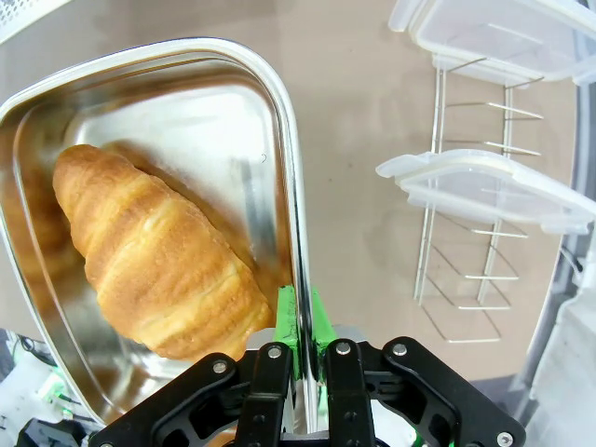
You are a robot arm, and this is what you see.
How much larger is the depth of the spot at (546,429) than that of the spot at (464,302)? Round it. Don't use digits. -> eighty-seven centimetres
Quick one: the spot at (308,33) nearer the lens than the spot at (503,13)? -> no
Could you estimate how far the spot at (453,339) is from the camera? Round it. Don't use digits. -> forty-one centimetres
What's the range from the camera to the spot at (404,205)? Round it. Don't use digits. -> thirty-six centimetres
what is distance of the spot at (510,351) to the camera
Round it. Don't use digits. -> forty-one centimetres
